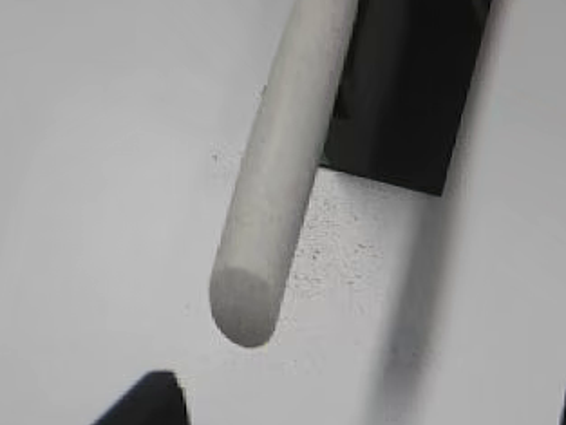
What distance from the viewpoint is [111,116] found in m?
0.397

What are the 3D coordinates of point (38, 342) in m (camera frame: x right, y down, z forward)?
(-0.100, 0.054, 0.382)

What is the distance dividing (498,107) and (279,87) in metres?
0.167

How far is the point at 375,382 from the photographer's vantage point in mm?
356

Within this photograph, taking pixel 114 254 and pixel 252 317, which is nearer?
pixel 252 317

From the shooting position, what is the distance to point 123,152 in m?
0.393

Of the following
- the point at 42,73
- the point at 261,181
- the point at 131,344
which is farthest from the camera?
the point at 42,73

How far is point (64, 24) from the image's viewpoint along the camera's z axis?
1.344 feet

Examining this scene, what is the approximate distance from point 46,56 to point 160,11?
0.053 meters

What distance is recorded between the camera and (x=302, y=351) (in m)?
0.363

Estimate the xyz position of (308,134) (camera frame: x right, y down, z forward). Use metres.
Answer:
(0.007, -0.020, 0.231)

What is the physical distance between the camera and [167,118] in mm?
393

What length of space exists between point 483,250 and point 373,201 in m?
0.050

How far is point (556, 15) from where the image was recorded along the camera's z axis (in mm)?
375

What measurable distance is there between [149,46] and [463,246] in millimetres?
163

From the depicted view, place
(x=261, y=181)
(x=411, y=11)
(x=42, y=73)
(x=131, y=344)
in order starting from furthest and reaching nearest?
(x=42, y=73) > (x=131, y=344) > (x=411, y=11) > (x=261, y=181)

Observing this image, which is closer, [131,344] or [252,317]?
[252,317]

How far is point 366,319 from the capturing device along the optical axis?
0.361 m

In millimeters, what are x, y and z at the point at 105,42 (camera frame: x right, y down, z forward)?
(-76, -74, 405)

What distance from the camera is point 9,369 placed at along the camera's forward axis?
382 millimetres

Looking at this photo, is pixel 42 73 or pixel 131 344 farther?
pixel 42 73

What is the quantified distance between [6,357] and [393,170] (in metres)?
0.178

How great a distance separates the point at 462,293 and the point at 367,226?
0.048m
